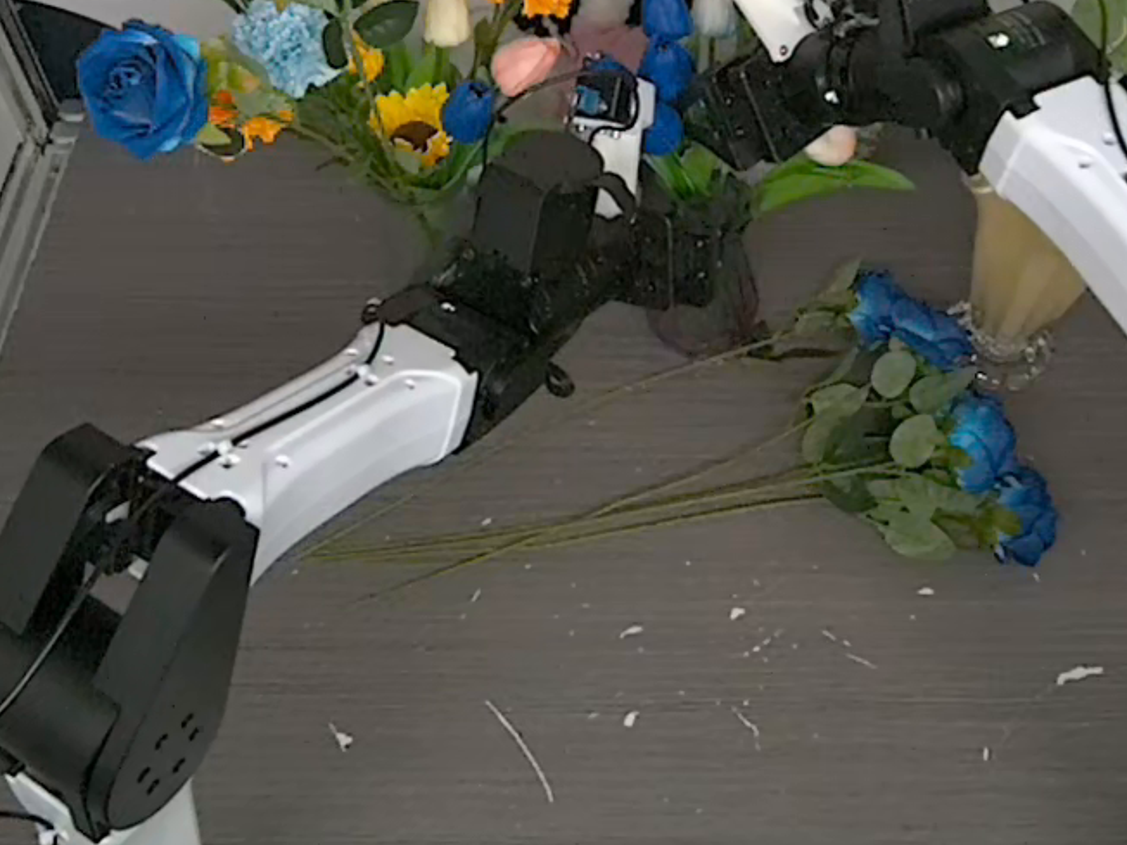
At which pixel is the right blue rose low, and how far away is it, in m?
(979, 514), 0.932 m
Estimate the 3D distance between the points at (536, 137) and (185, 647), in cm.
34.0
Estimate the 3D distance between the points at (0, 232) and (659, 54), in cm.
70.6
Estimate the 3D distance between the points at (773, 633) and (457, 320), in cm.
37.8
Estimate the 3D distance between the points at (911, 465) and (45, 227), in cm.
76.5
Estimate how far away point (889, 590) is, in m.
0.936
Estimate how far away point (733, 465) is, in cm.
97.3
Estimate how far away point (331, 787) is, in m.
0.853
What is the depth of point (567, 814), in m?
0.842
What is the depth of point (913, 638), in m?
0.918
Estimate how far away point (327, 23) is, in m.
0.721
